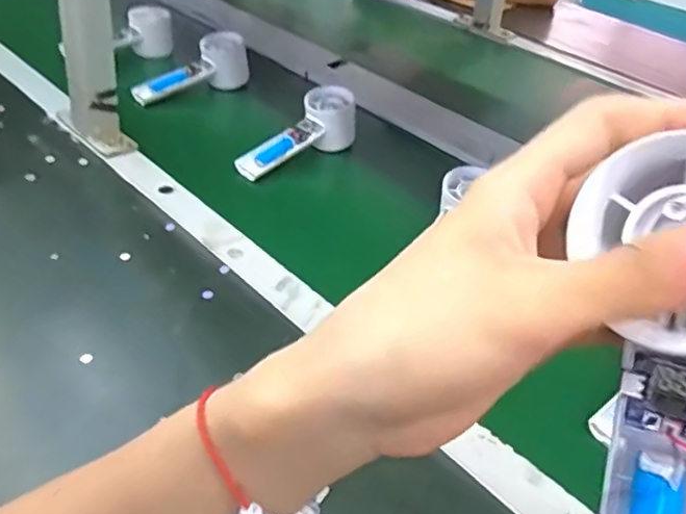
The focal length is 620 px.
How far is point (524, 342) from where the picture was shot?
0.155 meters

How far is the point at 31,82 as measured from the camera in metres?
1.051

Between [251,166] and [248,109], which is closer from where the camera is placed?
[251,166]

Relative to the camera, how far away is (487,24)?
1.035m

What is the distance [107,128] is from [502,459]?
0.519m

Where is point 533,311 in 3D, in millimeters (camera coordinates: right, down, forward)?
(47, 13, 152)

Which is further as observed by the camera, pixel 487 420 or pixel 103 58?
pixel 103 58

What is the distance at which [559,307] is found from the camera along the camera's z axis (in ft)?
0.500

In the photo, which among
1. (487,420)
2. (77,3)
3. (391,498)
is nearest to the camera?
(391,498)

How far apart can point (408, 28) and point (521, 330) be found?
110.4 centimetres

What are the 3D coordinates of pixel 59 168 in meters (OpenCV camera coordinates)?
(-0.288, -0.091, 0.632)

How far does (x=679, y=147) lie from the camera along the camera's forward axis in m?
0.167

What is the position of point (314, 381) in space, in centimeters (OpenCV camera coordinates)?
(-0.8, 3.4, 17.0)

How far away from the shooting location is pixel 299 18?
168.9 centimetres

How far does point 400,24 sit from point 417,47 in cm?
6.3

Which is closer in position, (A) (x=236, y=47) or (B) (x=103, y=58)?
(B) (x=103, y=58)

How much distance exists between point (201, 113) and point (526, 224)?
737 mm

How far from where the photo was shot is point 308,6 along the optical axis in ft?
5.490

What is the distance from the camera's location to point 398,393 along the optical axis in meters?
0.162

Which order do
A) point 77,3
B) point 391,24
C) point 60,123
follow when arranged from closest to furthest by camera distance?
point 77,3, point 60,123, point 391,24

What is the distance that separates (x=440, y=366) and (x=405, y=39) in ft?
3.646

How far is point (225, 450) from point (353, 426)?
1.76 inches

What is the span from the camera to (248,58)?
825 millimetres
